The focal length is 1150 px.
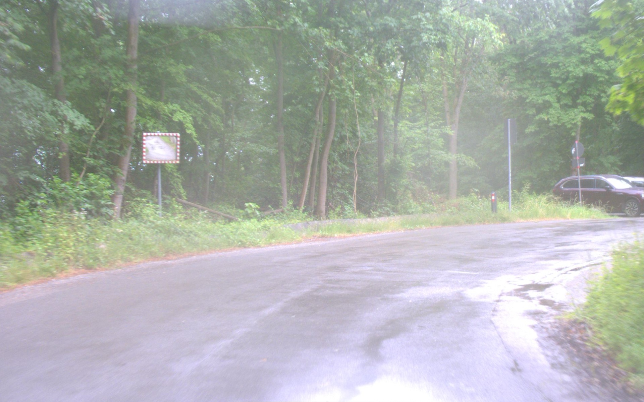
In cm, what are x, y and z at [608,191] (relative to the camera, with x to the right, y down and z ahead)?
(1197, -23, 4766)

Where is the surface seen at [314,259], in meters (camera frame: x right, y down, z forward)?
(-0.10, 1.16, 21.47)

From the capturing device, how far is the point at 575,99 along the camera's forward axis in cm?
6052

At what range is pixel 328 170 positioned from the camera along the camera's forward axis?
42.0 meters

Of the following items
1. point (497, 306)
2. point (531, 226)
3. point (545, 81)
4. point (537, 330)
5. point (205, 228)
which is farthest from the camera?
point (545, 81)

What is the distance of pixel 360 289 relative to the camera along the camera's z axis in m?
16.6

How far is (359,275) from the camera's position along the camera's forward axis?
726 inches

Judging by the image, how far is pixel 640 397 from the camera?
8.04m

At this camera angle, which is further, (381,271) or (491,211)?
(491,211)

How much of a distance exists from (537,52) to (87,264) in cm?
4894

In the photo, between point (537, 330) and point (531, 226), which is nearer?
point (537, 330)

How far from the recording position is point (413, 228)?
32573mm

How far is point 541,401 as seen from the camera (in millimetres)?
8074

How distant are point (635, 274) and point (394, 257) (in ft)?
35.8

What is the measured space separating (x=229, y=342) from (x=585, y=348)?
332 centimetres

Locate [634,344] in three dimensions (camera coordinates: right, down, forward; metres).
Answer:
(2.65, 1.24, 9.69)

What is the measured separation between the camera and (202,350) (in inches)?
405

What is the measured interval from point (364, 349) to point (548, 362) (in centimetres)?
166

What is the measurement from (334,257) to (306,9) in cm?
1834

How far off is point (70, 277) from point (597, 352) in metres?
8.79

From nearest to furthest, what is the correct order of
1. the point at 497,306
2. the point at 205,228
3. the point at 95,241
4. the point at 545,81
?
the point at 497,306 < the point at 95,241 < the point at 205,228 < the point at 545,81

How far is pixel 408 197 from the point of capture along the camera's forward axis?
43.3 m

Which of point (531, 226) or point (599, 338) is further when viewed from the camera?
point (531, 226)
